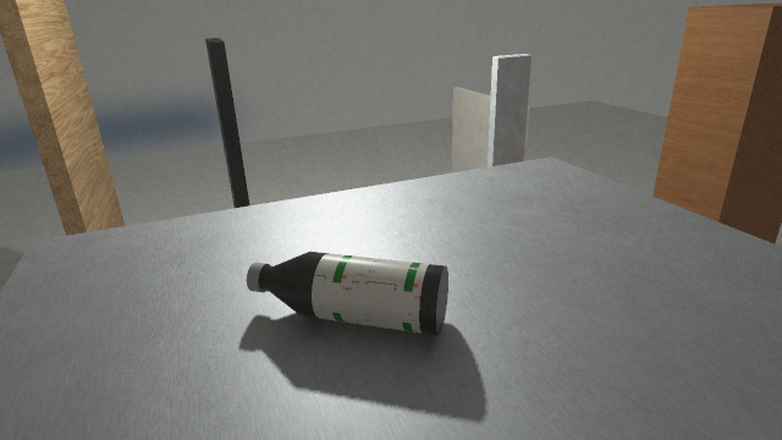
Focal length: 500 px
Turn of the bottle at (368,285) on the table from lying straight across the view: 16 degrees
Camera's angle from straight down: 66 degrees
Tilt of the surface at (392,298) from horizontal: 64 degrees
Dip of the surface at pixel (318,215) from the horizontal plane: 0 degrees
